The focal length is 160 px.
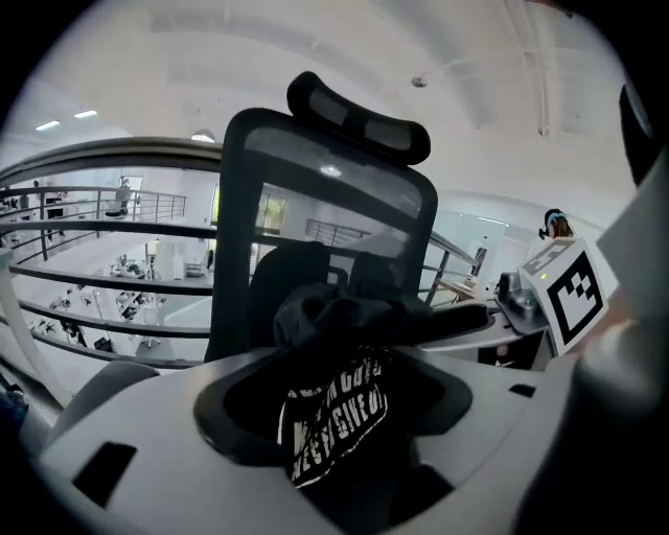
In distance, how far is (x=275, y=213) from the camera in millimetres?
258

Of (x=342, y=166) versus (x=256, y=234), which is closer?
(x=256, y=234)

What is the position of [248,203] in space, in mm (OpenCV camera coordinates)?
(-150, -113, 244)

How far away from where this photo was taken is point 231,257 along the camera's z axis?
0.23 m

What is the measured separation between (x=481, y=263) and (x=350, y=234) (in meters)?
2.72

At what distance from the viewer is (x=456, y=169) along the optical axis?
2.25 metres

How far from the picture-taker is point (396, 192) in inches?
13.99

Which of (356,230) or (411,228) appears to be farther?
(411,228)

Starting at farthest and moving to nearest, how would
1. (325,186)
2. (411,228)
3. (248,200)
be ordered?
(411,228), (325,186), (248,200)

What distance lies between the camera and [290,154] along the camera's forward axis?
25.7 cm

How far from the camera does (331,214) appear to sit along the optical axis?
11.90 inches

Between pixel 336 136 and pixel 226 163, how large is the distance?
22.6cm

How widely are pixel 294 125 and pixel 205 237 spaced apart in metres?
0.35

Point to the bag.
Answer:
[335,403]

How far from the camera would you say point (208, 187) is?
3.95 m

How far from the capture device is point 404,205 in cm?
36.8

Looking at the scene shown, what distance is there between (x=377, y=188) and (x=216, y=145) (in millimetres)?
415

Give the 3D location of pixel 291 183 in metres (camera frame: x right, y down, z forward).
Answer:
(-0.079, -0.154, 0.262)
